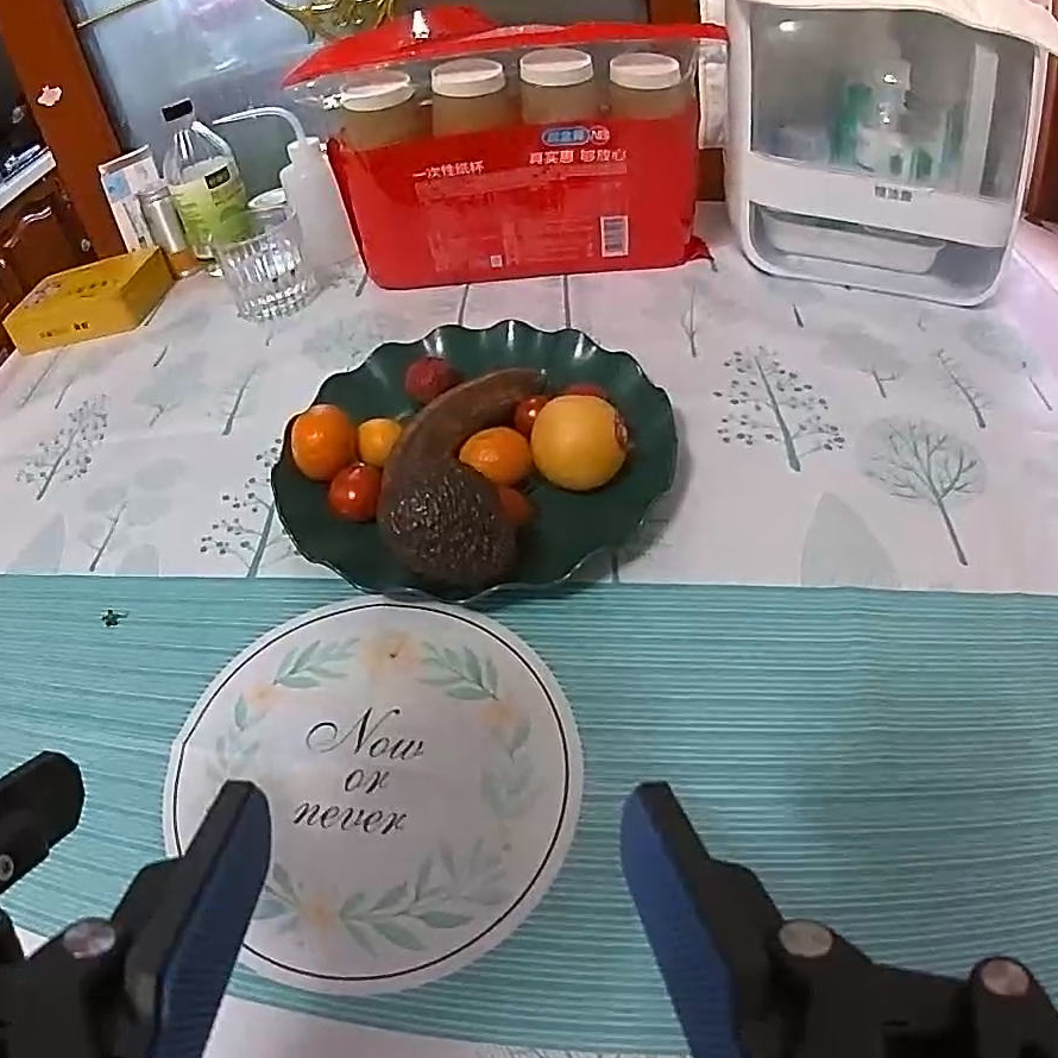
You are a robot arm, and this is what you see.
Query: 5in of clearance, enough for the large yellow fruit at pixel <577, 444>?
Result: yes
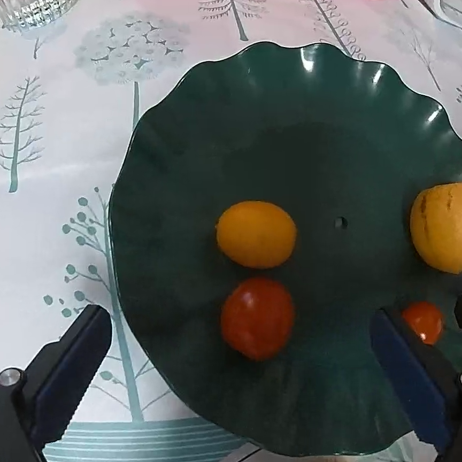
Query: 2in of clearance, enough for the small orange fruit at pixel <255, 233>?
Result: yes
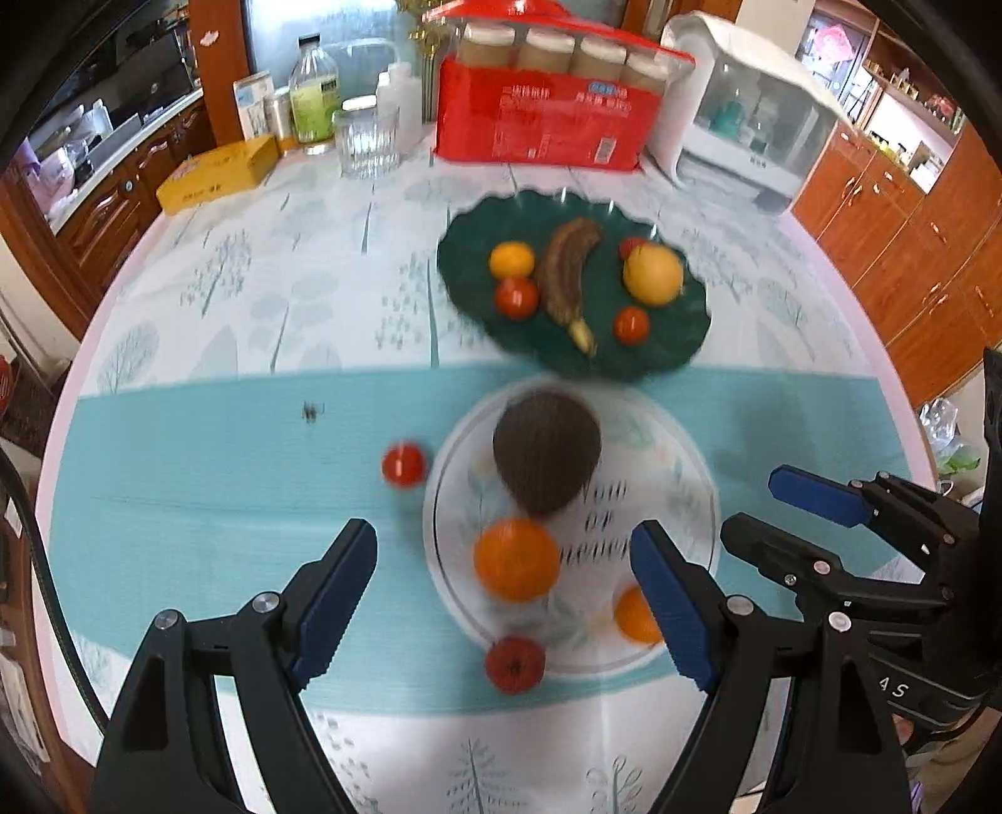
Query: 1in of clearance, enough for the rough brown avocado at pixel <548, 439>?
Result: no
